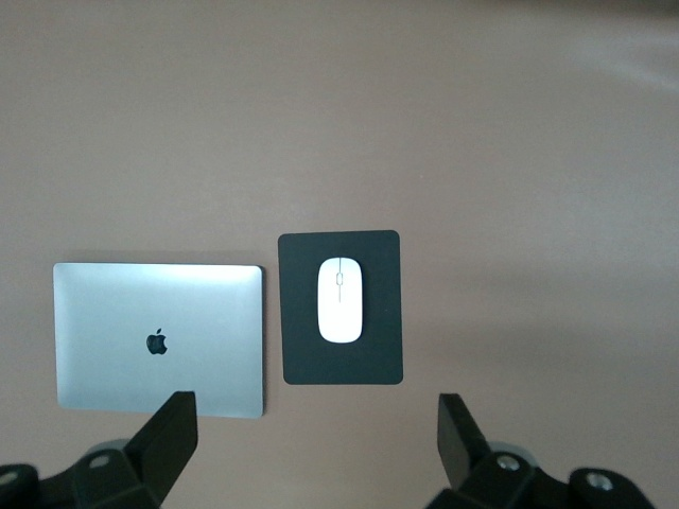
If I want the fingers aimed exactly at the white mouse, how do I shift them without going forward (millimetres)?

right 7 / up 4

How far is the white mouse beyond where the jaws currently end, along the gripper axis (millimetres)? Leave out the unit.

376

